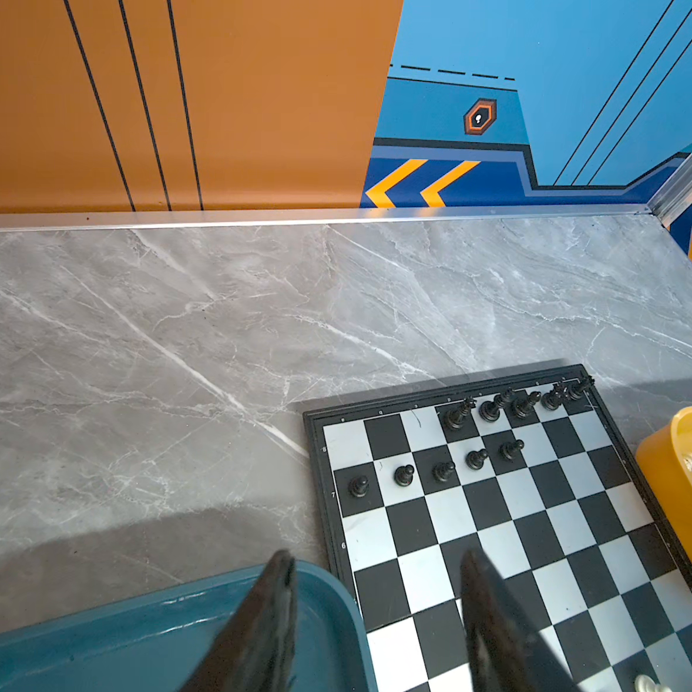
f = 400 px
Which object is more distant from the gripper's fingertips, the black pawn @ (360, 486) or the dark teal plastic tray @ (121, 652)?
dark teal plastic tray
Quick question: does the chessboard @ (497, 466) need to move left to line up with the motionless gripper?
yes
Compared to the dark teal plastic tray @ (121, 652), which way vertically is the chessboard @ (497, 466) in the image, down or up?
up
